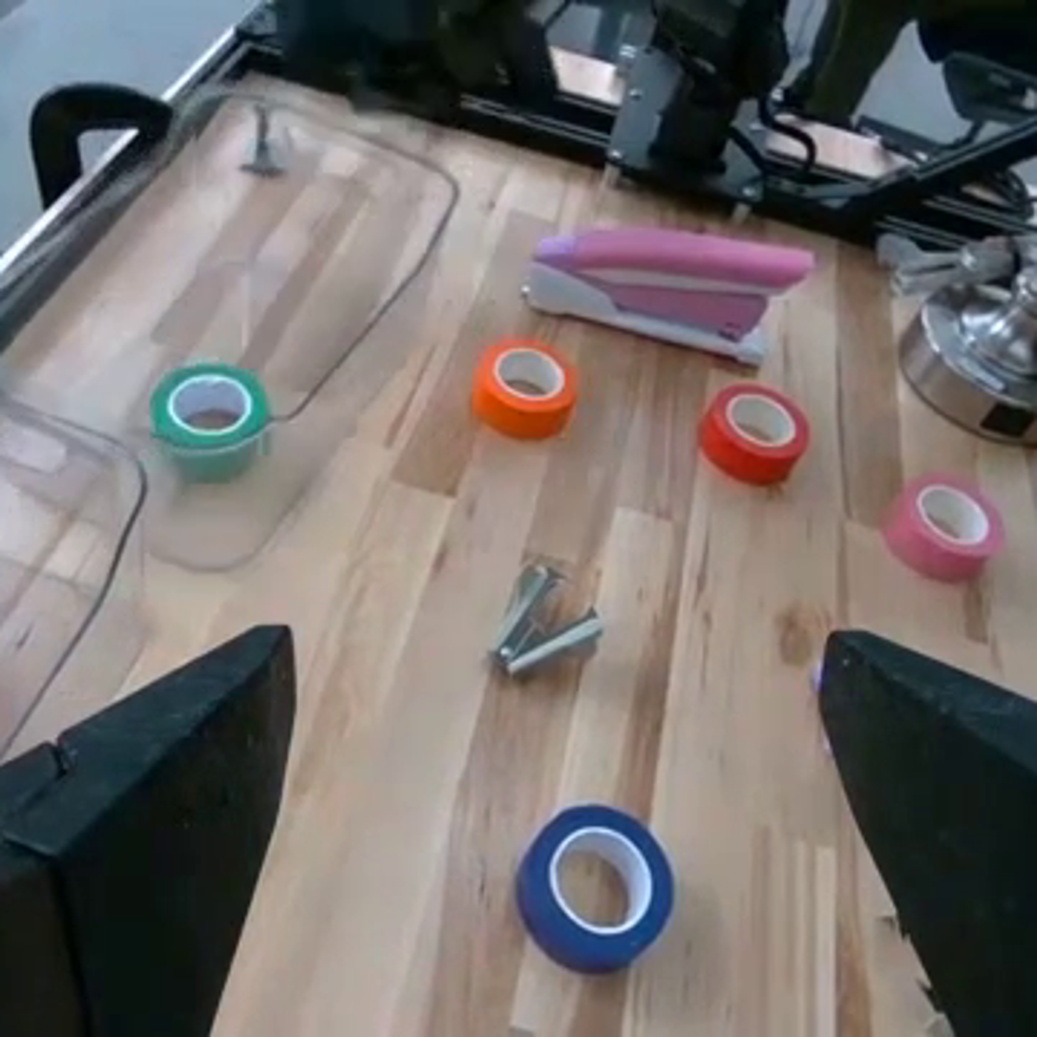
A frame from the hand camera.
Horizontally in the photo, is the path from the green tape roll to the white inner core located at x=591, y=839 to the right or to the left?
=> right
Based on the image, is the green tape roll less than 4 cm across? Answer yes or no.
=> no
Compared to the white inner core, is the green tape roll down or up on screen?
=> up
